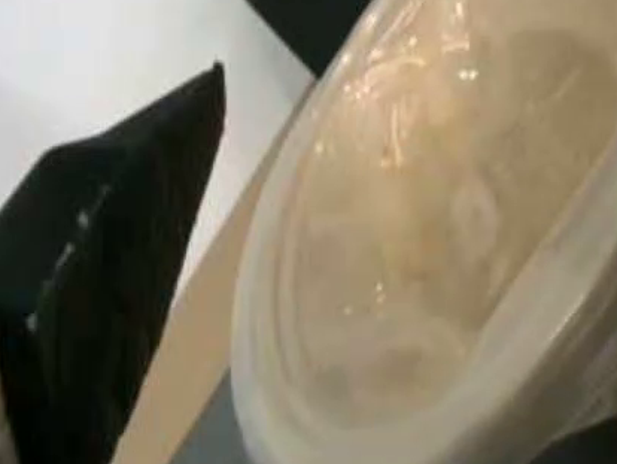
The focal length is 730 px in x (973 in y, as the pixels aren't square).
(1) What's the depth of the bowl at (505, 173) in this frame? No need to be exact.
Solution: Somewhere near 21 cm.
(2) distance from the point at (398, 269) to the point at (38, 69)? No need to be exact.
Solution: About 51 cm.
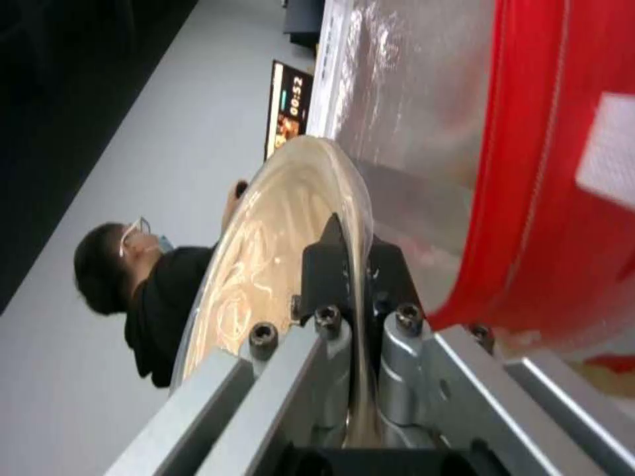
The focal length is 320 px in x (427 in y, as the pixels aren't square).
(3) What's the depth of the point at (92, 340) in this frame? No need to be exact.
Solution: Somewhere near 245 cm.
(4) distance from the bowl at (272, 238) to the point at (65, 440)? No need to be exact.
Solution: About 273 cm.
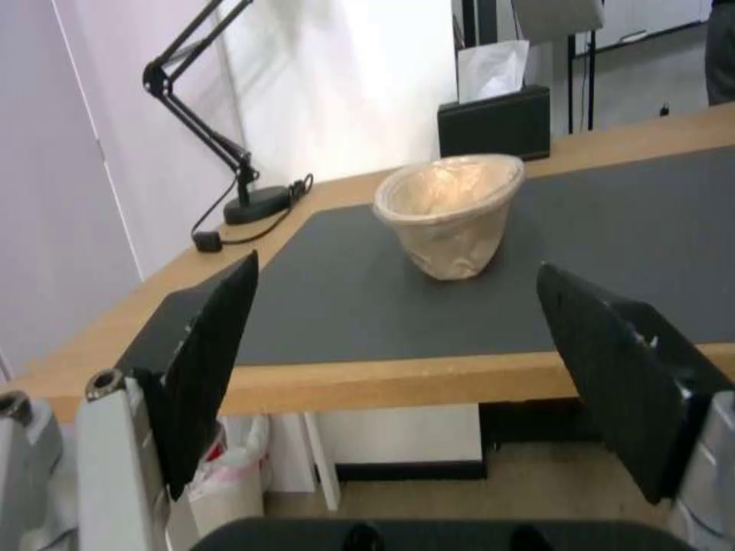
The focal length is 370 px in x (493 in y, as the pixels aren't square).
(5) What's the depth of the point at (686, 463) in this frame? No need to be exact.
Solution: Somewhere near 8 cm.
(6) distance from the point at (560, 47) to the point at (19, 336)? No need to be exact.
Solution: About 289 cm.
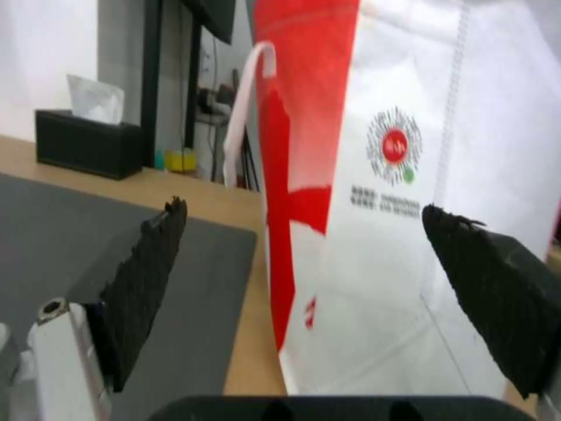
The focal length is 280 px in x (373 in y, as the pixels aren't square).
(7) What's the depth of the red-and-white takeout bag at (380, 204) in this frame? No need to be exact.
Solution: Somewhere near 23 cm.
(8) distance from the red-and-white takeout bag at (380, 204) to the point at (160, 267)? No need to be exact.
Solution: About 18 cm.
